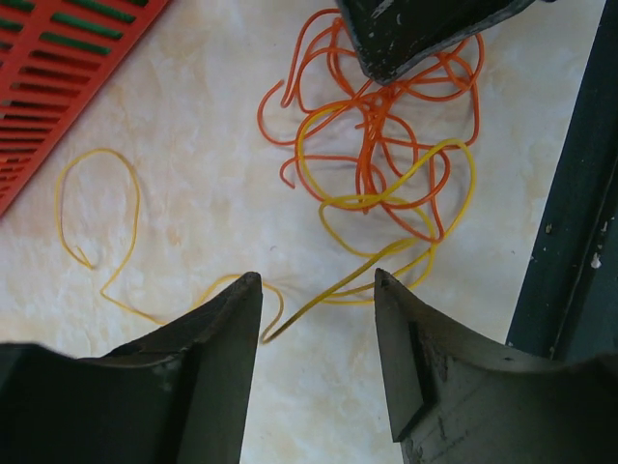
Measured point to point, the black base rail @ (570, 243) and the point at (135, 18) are 0.25 metres apart.
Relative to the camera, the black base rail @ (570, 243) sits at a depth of 0.15 metres.
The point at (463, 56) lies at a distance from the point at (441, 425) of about 0.14 metres.
